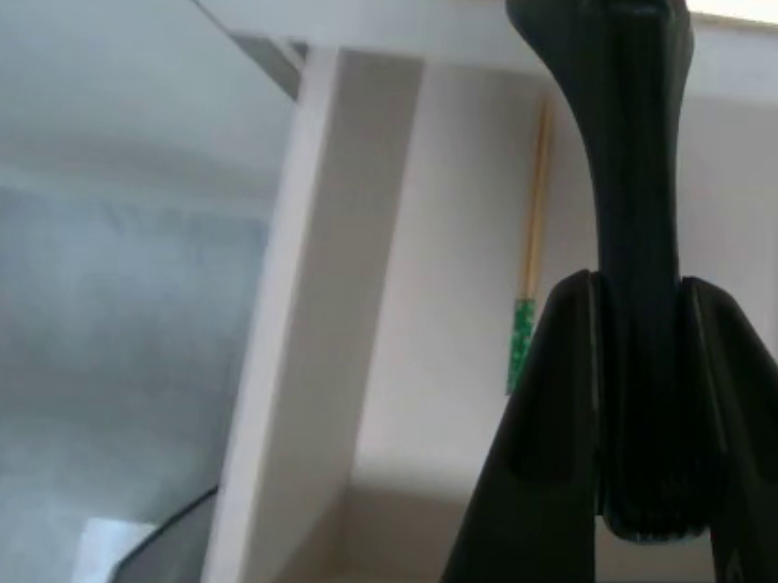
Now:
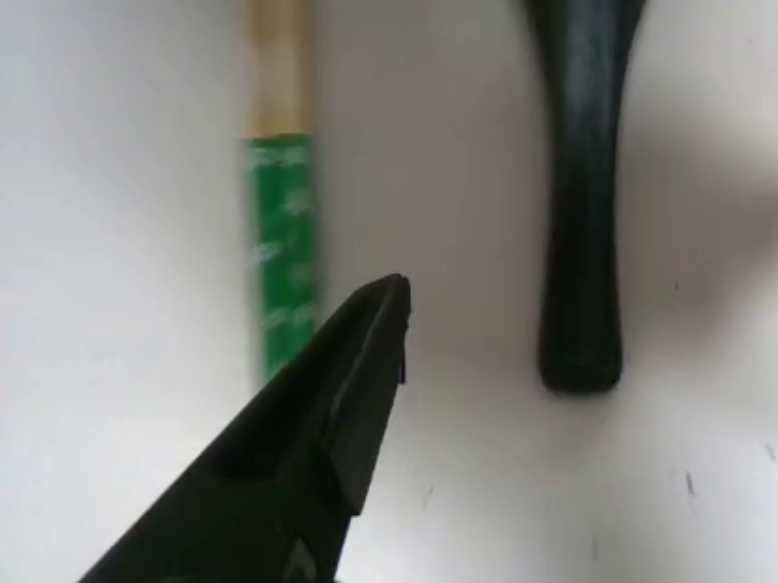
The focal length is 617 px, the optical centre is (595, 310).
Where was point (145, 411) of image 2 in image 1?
[459, 387]
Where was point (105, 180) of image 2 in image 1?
[460, 308]
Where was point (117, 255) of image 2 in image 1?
[459, 333]
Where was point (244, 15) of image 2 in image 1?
[512, 258]
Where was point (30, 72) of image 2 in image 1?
[445, 273]
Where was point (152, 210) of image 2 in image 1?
[473, 319]
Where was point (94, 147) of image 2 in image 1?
[459, 297]
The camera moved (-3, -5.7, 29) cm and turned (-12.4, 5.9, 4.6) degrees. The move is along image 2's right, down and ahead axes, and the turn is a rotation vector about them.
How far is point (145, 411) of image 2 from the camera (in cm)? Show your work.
In image 1: (459, 387)
Lens distortion: small
With the camera's turn undone = (459, 387) rotated by (12.4, -5.9, -4.6) degrees = (393, 267)
Parallax in x = 393 - 145 = 248 px
Pixels from centre = 393 - 595 = -202 px
Depth = (focal length * move right - pixels from centre * move ahead) / parallax = (617 * (-3) - (-202) * 29) / 248 = (-1851 - (-5858)) / 248 = 4007 / 248 = 16.2 cm
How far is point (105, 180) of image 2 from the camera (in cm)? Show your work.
In image 1: (460, 308)
Lens distortion: small
With the camera's turn undone = (460, 308) rotated by (12.4, -5.9, -4.6) degrees = (382, 184)
Parallax in x = 382 - 105 = 277 px
Pixels from centre = 382 - 595 = -213 px
Depth = (focal length * move right - pixels from centre * move ahead) / parallax = (617 * (-3) - (-213) * 29) / 277 = (-1851 - (-6177)) / 277 = 4326 / 277 = 15.6 cm
